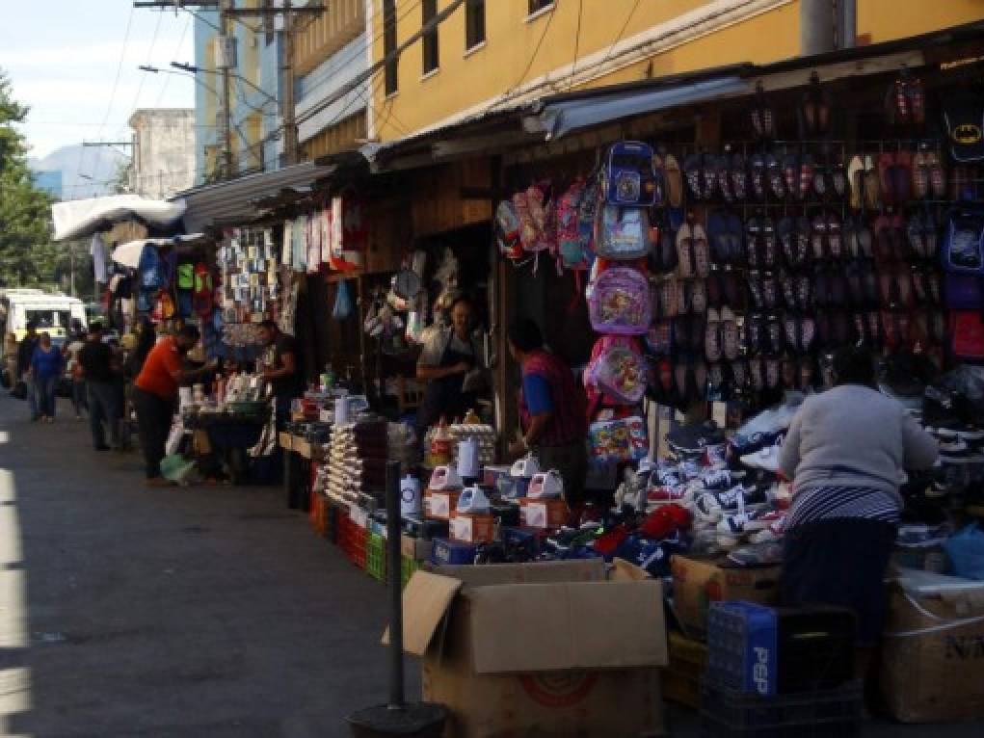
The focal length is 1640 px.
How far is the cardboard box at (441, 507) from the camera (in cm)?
1081.2
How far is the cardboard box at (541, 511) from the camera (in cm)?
1018.0
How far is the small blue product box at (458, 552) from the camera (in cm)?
993.8
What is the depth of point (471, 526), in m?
10.102
